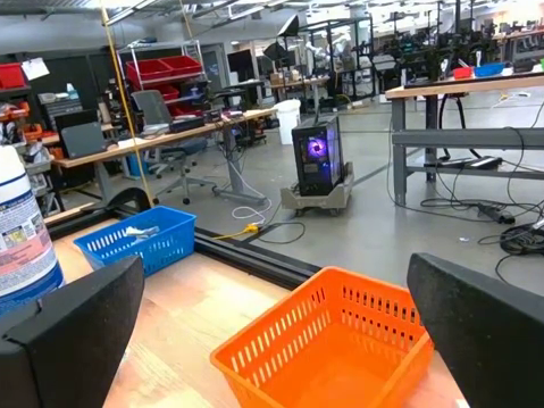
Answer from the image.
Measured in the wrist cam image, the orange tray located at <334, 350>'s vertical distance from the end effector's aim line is 17.7 cm down.
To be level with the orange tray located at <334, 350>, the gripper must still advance 16.1 cm.
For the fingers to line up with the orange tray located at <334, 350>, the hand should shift 7.2 cm right.
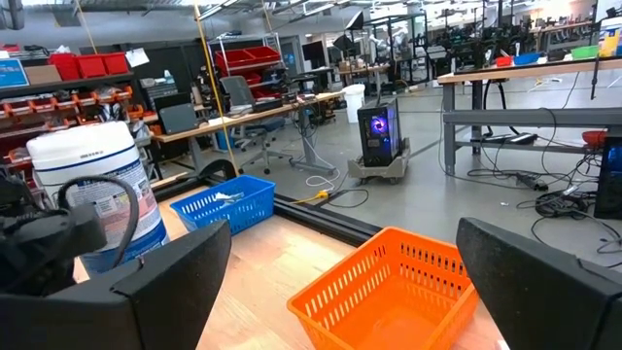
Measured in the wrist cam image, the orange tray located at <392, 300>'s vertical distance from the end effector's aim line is 17.6 cm down.
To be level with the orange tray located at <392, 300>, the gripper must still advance 16.0 cm.
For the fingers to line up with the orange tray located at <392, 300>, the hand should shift 7.0 cm right.
